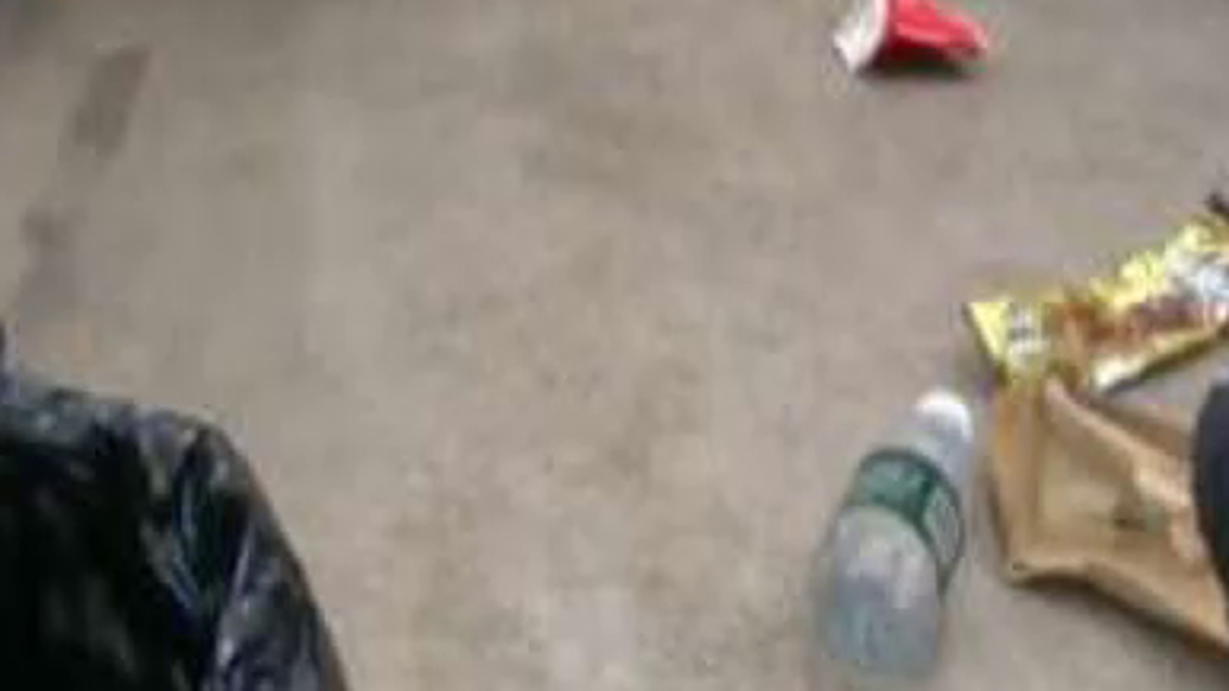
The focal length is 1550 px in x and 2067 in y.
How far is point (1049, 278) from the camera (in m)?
0.988
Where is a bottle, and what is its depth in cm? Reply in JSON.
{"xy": [896, 546], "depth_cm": 69.1}
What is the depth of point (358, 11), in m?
1.428
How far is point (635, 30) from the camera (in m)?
1.351
